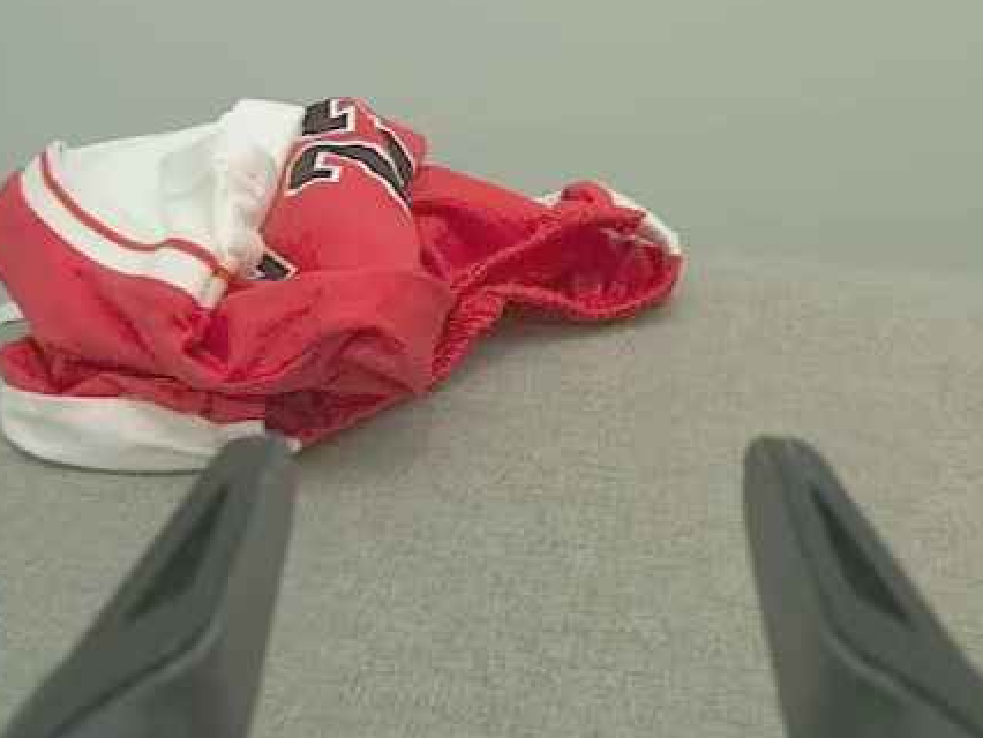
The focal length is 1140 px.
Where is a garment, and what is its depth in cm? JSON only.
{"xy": [174, 266], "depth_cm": 32.3}
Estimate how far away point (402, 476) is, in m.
0.333
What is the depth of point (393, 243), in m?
0.343
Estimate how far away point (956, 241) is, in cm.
76.2
